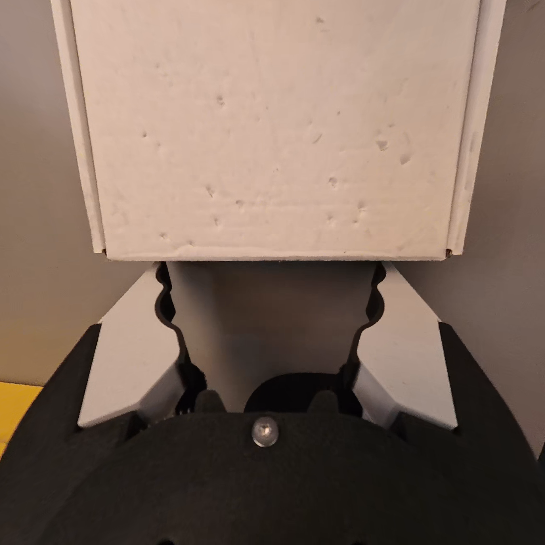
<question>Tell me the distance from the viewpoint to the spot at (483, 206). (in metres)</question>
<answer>0.135 m</answer>
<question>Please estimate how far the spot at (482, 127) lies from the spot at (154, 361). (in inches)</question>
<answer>5.4 in</answer>
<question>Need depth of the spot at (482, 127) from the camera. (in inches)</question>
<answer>3.3 in</answer>
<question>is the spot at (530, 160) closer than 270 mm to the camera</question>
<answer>Yes</answer>
